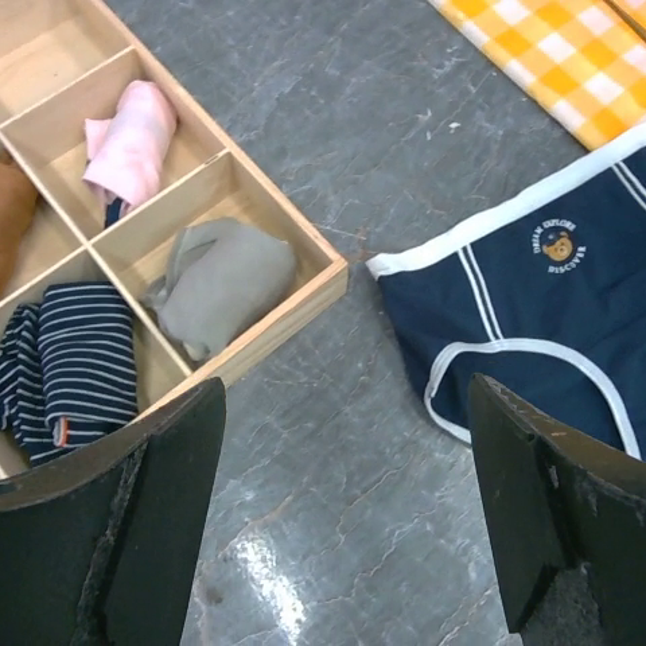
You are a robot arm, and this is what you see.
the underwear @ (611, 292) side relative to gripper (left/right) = Right.
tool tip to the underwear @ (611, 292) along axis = 0.171 m.
